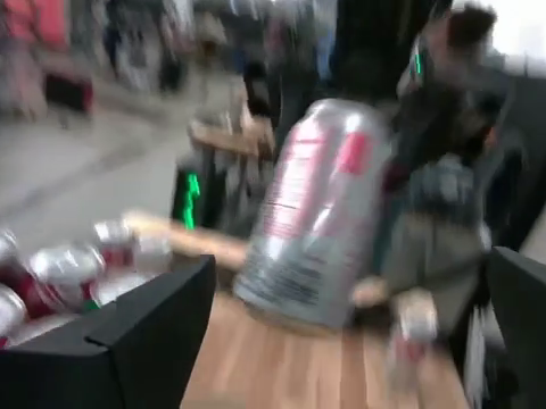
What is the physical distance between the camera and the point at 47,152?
3.16 m

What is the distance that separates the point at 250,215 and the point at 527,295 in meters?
2.66

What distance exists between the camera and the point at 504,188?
99.33 inches

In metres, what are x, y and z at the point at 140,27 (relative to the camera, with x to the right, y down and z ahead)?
(-1.804, -2.428, 5.205)

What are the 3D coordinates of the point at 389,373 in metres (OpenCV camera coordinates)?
(0.196, 0.283, 0.599)

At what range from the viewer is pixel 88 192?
2.74 meters

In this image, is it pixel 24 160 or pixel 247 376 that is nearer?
pixel 247 376

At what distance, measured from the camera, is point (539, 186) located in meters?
0.55

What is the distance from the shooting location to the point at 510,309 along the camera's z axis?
88 mm

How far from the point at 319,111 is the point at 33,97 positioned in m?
4.99

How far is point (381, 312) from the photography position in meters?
0.74

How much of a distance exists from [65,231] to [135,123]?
240.1cm

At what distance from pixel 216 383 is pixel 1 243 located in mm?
363

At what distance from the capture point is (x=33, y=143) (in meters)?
3.26

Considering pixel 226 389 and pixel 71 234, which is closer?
pixel 226 389

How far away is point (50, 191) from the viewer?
263.9 centimetres
